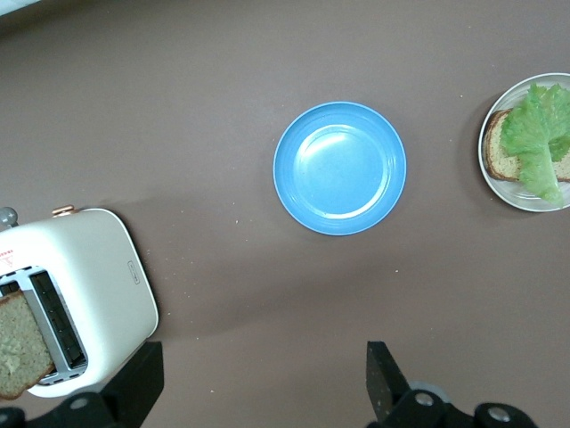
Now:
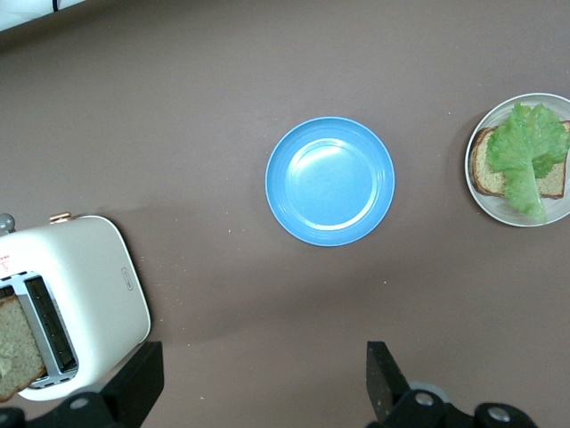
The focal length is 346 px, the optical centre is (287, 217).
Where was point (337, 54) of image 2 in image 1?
[345, 37]
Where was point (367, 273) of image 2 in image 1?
[378, 262]
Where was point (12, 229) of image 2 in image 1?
[15, 223]
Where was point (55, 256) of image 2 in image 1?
[60, 250]
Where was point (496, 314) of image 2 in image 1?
[510, 301]
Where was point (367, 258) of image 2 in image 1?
[378, 246]
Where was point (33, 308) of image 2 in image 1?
[39, 303]
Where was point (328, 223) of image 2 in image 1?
[338, 211]
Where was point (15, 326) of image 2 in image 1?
[22, 322]
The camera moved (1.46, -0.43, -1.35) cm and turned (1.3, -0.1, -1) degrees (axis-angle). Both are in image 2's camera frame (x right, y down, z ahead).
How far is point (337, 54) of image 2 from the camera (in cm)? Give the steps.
Same point in image 1: (345, 37)
Lens distortion: small
With the camera's turn undone = (345, 37) rotated by (-1.3, 0.1, 1) degrees = (348, 48)
Disparity in x = 348 - 337 = 11 px
Pixels from centre = 348 - 287 = 61 px
Depth = (focal length * move right - pixels from centre * move ahead) / disparity = (346 * 1.46 - 61 * (-1.35)) / 11 = (505.16 - (-82.35)) / 11 = 587.51 / 11 = 53.4 cm
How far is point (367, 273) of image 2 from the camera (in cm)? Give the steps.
Same point in image 1: (378, 262)
Lens distortion: small
With the camera's turn undone = (378, 262) rotated by (-1.3, 0.1, 1) degrees = (378, 272)
Disparity in x = 378 - 367 = 11 px
Pixels from centre = 378 - 287 = 91 px
Depth = (focal length * move right - pixels from centre * move ahead) / disparity = (346 * 1.46 - 91 * (-1.35)) / 11 = (505.16 - (-122.85)) / 11 = 628.01 / 11 = 57.1 cm
